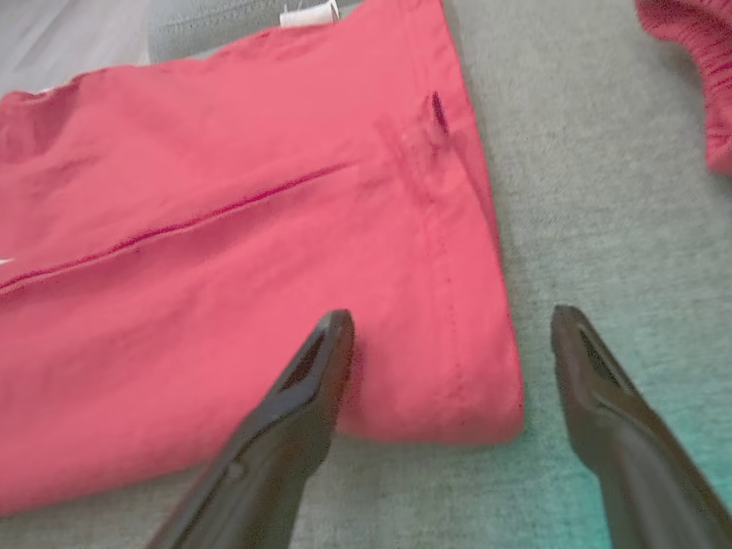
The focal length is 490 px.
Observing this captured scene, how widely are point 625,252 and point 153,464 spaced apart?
0.419ft

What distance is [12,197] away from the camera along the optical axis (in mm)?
227

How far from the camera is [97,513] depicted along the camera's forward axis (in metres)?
0.131

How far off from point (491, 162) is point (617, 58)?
64 mm

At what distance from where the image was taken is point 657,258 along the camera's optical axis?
0.113 meters

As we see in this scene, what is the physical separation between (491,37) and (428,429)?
163mm

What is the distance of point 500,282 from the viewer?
11.3 centimetres

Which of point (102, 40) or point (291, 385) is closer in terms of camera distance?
point (291, 385)

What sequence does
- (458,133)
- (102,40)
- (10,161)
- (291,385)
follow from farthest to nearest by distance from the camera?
(102,40)
(10,161)
(458,133)
(291,385)

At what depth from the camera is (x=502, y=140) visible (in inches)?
6.10

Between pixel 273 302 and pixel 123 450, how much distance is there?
0.165 ft

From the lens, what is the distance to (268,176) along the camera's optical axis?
6.62 inches

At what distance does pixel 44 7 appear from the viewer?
186.6 cm

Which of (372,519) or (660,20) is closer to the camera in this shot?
(372,519)

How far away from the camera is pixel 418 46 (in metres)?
0.192

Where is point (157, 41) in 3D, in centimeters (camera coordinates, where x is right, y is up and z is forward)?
(-18.2, 20.6, 46.7)

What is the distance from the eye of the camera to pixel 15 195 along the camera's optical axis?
0.227 meters

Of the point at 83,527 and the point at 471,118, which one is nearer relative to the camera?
the point at 83,527

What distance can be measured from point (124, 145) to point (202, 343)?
0.420 ft

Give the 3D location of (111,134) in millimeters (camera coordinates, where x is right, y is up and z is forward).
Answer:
(-111, 62, 237)

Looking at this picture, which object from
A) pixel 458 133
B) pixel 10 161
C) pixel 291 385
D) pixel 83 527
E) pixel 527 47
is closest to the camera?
pixel 291 385

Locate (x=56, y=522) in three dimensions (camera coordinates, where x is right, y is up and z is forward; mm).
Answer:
(-78, -63, 134)

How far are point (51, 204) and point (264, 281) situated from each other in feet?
0.405
